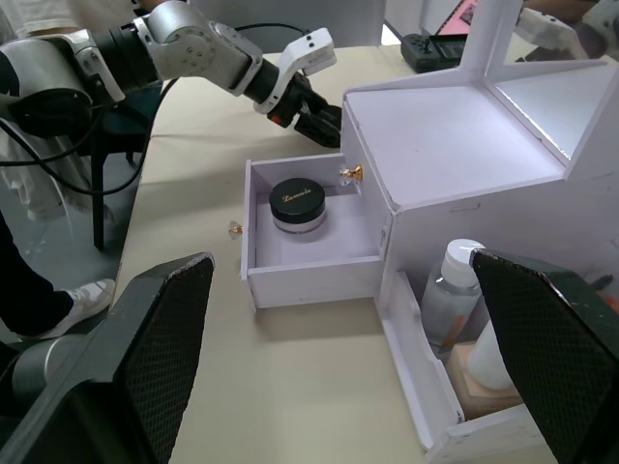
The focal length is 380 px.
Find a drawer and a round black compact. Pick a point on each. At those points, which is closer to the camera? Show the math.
Drawer: at (332, 263), depth ~ 28.5 cm
Round black compact: at (297, 198), depth ~ 35.9 cm
Depths: 28.5 < 35.9
Closer to the camera: drawer
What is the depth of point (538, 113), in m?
0.308
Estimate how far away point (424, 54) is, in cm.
62.3
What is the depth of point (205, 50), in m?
0.375
